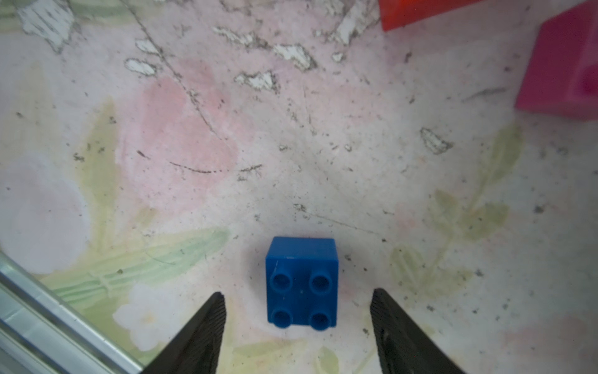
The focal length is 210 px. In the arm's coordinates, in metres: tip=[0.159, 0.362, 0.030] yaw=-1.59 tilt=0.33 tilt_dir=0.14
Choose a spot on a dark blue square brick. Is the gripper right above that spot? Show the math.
Dark blue square brick: at (302, 260)
Where the gripper would land: (297, 302)
Gap right in the picture ≈ 0.002 m
Gap up in the picture ≈ 0.021 m
Picture right, in the arm's axes = (cos(yaw), sin(yaw)) = (cos(-1.59), sin(-1.59)) = (-0.019, -1.000)
Picture up, in the arm's axes = (-sin(yaw), cos(yaw)) = (1.000, -0.019)
Move = gap right × picture right + gap up × picture up = 0.002 × (-0.019, -1.000) + 0.021 × (1.000, -0.019) = (0.021, -0.002) m
Target = tip + move = (0.159, 0.362) + (0.021, -0.002) = (0.180, 0.360) m
Length of the move = √(0.021² + (-0.002)²) = 0.021 m
Lined up (within 0.02 m)? 0.021 ≥ 0.02, so no
